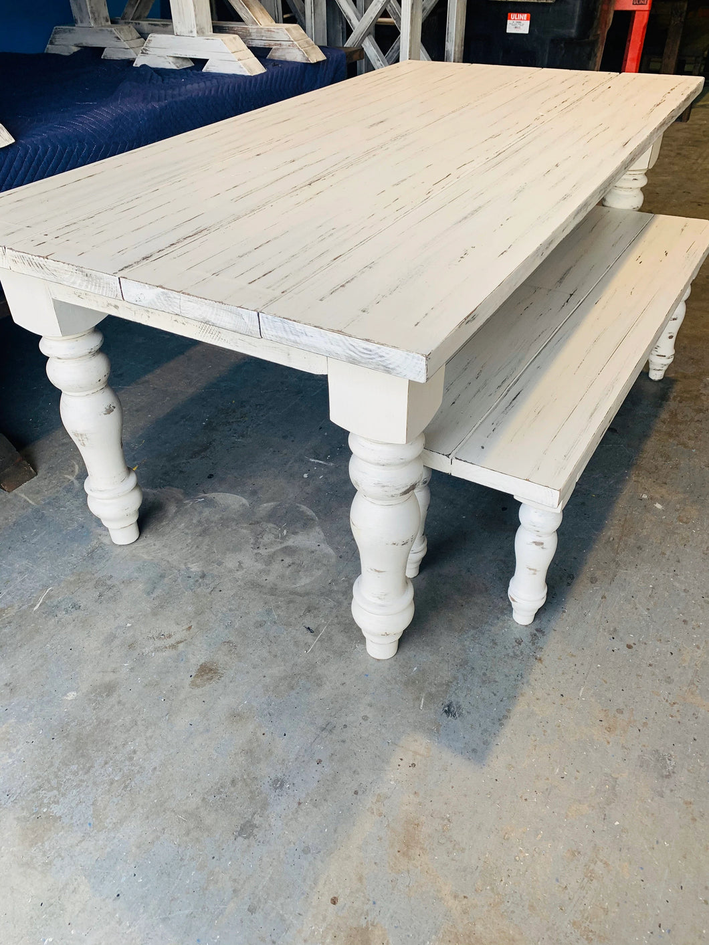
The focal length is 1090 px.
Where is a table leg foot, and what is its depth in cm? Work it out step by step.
Pixel: (384, 537)
Opposite edges: (382, 658), (386, 444)
Span in the image = √((386 − 382)² + (658 − 444)²) = 214 px
Actual span ≈ 43.0 cm
Distance from the camera = focal length × actual span ÷ span in the image = 1090 × 43.0 ÷ 214 = 219.0 cm
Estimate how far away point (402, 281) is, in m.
2.058
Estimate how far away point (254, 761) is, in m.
2.220
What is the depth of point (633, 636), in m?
2.418
